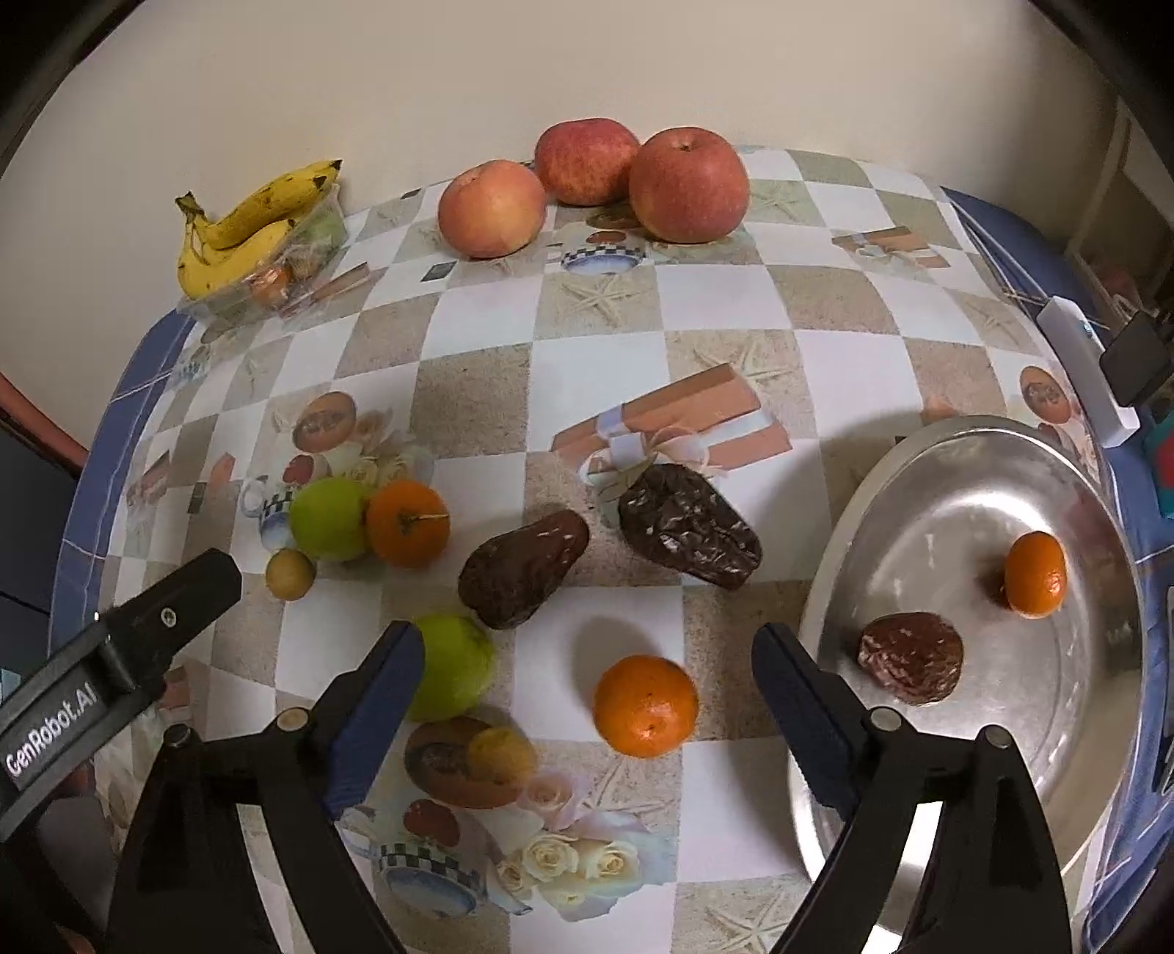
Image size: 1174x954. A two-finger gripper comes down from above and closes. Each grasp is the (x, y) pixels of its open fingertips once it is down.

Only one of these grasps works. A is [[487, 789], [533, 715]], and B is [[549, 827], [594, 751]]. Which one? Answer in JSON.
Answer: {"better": "A", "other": "misses"}

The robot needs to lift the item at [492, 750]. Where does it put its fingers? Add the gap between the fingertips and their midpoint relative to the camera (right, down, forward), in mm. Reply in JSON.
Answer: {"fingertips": [[483, 702], [536, 802]], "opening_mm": 44, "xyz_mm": [-28, 93, 149]}

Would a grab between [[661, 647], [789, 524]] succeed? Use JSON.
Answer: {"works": false, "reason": "slips"}

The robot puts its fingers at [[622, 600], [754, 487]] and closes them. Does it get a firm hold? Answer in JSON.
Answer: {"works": true}

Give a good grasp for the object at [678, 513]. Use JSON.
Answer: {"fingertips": [[638, 597], [736, 487]]}

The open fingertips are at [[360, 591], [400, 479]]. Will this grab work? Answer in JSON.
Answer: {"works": true}

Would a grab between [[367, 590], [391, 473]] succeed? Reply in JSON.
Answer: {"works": true}

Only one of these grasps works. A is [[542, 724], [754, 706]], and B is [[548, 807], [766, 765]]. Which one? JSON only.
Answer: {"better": "A", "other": "misses"}

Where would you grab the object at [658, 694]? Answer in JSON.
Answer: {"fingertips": [[569, 683], [724, 724]]}

